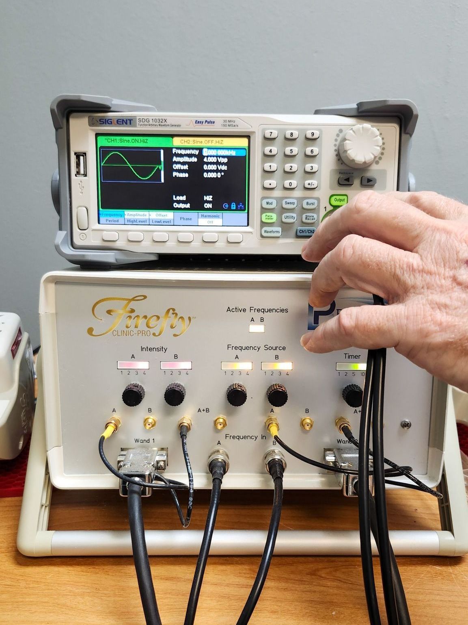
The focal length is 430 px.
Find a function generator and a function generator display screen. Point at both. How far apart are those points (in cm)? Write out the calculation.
Function generator: pixel (214, 175), depth: about 31.2 cm
Function generator display screen: pixel (172, 179), depth: about 31.1 cm
Gap in the image plane: about 3.0 cm
Depth gap = 31.2 - 31.1 = 0.1 cm
Straight-line distance = sqrt(gap in the image plane^2 + depth gap^2) = sqrt(3.0^2 + 0.1^2) = 3.0 cm
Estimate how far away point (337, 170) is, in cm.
31.1
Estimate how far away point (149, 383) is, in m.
0.305
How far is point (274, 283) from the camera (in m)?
0.295
